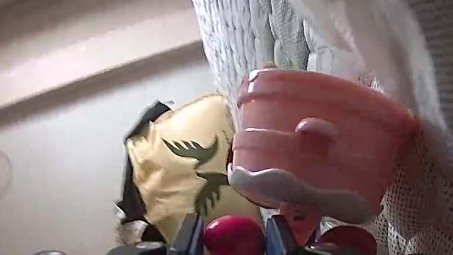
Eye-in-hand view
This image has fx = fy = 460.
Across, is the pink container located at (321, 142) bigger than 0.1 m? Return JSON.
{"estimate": false}
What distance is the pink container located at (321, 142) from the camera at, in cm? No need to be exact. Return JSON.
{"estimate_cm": 13}
